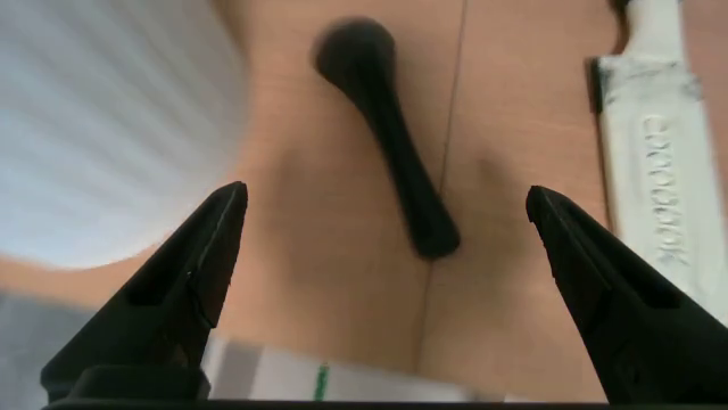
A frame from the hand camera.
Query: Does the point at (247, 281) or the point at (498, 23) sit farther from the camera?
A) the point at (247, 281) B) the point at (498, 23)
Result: B
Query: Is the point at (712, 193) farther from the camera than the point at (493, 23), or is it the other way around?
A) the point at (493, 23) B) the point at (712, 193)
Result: A
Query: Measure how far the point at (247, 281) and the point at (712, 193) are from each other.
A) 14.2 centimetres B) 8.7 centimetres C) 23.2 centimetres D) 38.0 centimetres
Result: C
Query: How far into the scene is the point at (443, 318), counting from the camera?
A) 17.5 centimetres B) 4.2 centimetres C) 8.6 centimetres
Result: A
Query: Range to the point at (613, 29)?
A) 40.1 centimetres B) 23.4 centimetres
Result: B
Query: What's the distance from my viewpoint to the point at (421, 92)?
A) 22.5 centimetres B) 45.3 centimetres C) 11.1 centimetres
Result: A
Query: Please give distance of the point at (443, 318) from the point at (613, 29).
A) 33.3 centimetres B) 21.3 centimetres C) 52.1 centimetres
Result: B
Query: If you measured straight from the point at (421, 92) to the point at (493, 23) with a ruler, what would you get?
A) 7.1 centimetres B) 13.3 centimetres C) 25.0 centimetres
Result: A
